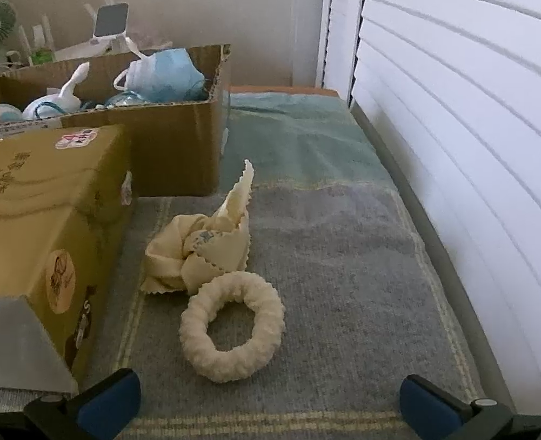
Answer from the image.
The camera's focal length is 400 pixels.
Q1. Let me know the depth of the blanket at x=339, y=259.
A1. 7.9 inches

Q2. Measured from the camera, is the crumpled cream cloth at x=201, y=251 farther than point x=219, y=30?
A2. no

Q3. Okay, how far behind the cream scrunchie at x=231, y=327 does point x=407, y=145 sit?
A3. 5.3 inches

Q4. I need to know if point x=270, y=14 is closer than 51 inches to the camera.
A4. yes

Q5. Which one is more distant from the lens: point x=206, y=385 or point x=432, y=21?
A5. point x=432, y=21

Q6. Give an estimate of the distance between the cream scrunchie at x=231, y=327 and the crumpled cream cloth at x=201, y=251.
A6. 1.4 inches

Q7. For this image, determine the depth of point x=141, y=265.
A7. 7.8 inches

